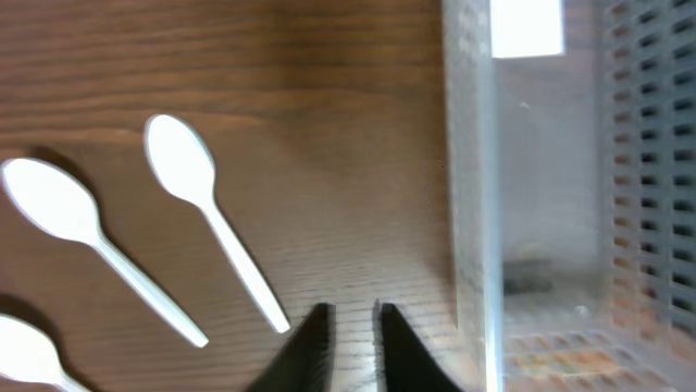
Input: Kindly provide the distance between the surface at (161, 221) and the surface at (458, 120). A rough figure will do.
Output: About 21 centimeters
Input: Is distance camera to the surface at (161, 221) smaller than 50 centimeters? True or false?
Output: True
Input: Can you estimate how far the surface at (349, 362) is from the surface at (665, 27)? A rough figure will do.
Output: About 27 centimeters
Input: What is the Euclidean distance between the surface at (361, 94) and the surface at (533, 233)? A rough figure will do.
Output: About 15 centimeters
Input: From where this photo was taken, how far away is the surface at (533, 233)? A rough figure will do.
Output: About 25 centimeters
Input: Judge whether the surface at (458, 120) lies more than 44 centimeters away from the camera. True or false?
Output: False
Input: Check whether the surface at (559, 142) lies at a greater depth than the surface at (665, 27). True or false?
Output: True
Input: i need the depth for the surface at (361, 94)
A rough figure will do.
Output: About 24 centimeters
